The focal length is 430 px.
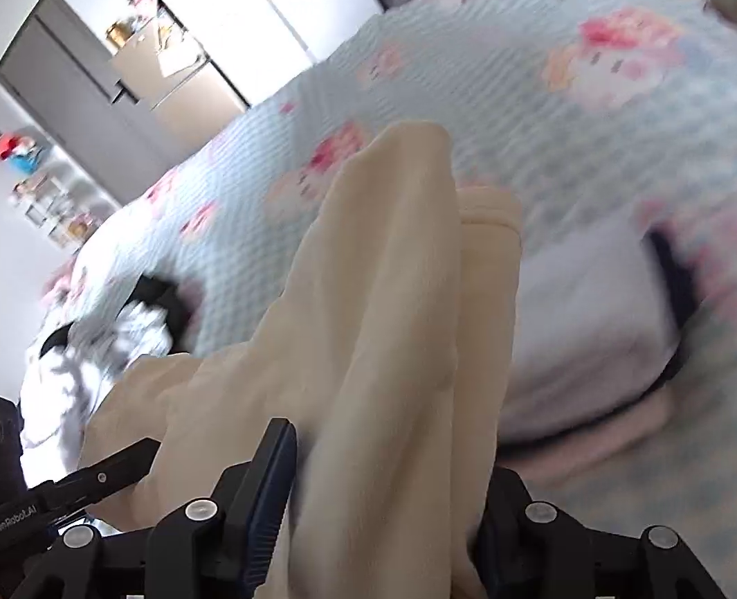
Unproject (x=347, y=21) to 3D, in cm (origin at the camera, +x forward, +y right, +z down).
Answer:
(161.2, -8.8, -124.3)

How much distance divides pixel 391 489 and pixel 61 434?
0.672m

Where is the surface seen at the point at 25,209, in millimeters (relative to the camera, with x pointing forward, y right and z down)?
(2053, -2208, -622)

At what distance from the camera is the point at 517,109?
1.560ft

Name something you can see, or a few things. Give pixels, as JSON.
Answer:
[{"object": "cream garment", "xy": [388, 321]}]

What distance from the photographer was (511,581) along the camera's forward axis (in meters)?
0.062

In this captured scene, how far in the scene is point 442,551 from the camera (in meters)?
0.075

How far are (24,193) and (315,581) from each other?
3025 millimetres

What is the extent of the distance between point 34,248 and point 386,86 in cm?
252.4

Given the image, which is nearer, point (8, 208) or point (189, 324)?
point (189, 324)

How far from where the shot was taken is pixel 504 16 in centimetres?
60.0

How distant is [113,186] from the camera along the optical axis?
270.6cm

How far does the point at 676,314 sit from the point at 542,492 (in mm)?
140

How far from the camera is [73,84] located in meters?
2.062

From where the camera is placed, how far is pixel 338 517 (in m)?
0.083

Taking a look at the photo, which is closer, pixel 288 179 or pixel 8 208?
pixel 288 179

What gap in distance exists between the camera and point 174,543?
6.3 cm

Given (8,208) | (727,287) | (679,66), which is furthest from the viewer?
(8,208)
